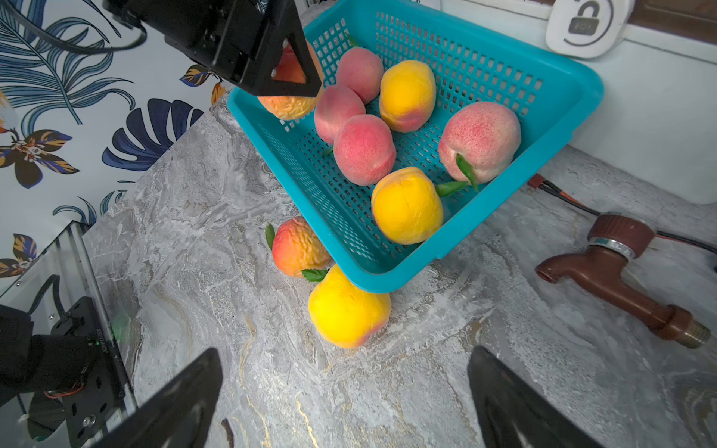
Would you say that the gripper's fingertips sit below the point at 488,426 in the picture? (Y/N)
N
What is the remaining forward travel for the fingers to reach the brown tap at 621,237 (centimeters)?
12.6
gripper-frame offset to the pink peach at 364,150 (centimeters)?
1.7 to the right, 2.7 up, 22.3 forward
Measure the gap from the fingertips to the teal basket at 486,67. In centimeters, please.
30.9
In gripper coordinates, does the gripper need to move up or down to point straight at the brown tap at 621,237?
down
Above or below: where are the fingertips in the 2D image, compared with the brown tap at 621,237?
below
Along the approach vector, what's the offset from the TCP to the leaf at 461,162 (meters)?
0.201
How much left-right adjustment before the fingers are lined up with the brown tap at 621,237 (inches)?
9.2 to the right
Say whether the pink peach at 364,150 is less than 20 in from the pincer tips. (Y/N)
Y
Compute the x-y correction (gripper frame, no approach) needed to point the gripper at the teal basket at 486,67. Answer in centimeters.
14.8 to the right, 10.4 up
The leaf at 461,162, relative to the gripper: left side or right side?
right
